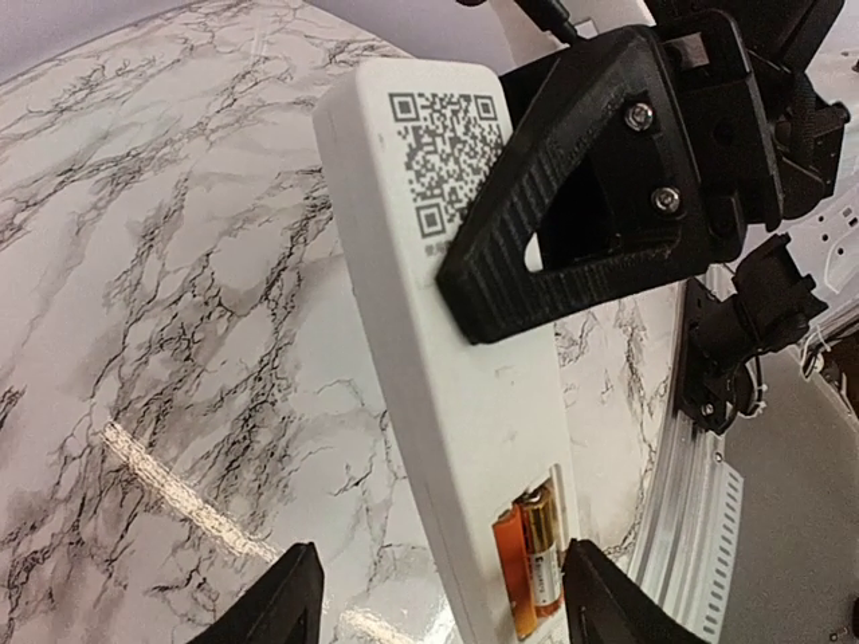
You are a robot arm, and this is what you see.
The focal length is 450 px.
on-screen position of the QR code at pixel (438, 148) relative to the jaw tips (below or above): above
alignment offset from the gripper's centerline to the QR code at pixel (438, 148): left by 0.1 cm; up by 8.5 cm
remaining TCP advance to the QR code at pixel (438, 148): 1.5 cm
